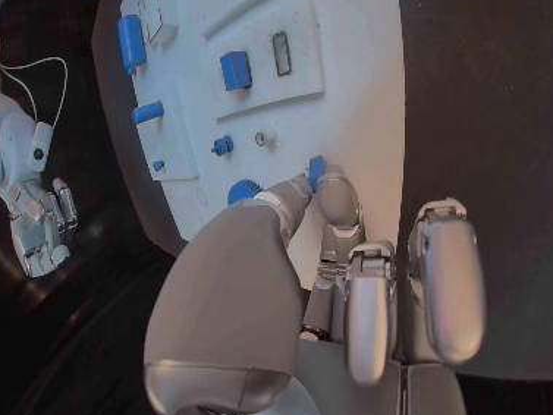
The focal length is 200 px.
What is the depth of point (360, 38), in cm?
10.1
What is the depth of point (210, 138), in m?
0.204
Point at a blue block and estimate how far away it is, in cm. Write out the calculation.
Location: (233, 65)
Endpoints: (232, 51), (239, 89)
Span in the image = sqrt((239 - 232)^2 + (89 - 51)^2) = 39 px
Actual span ≈ 2.4 cm
Depth = focal length * actual span / span in the image = 200 * 2.4 / 39 = 12.3 cm
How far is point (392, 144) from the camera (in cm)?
12.1
